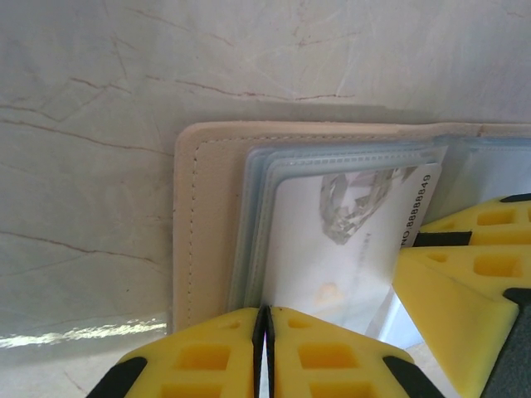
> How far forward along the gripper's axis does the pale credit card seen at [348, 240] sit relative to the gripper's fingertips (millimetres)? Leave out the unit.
11
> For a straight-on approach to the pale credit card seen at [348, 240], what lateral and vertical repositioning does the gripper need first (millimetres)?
right 25 and up 20
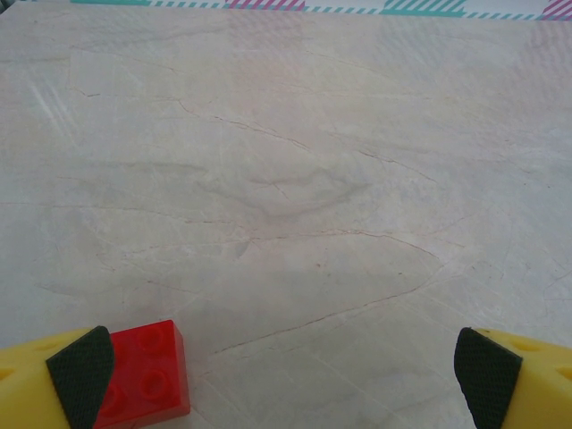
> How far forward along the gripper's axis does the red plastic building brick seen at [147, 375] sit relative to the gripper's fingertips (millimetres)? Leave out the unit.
18
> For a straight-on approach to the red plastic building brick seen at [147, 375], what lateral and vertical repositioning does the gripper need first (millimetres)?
left 48 and down 32
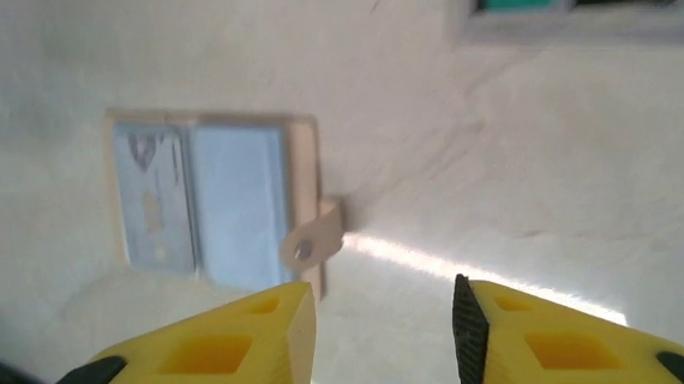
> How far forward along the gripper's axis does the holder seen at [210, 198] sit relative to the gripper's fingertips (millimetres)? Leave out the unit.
158
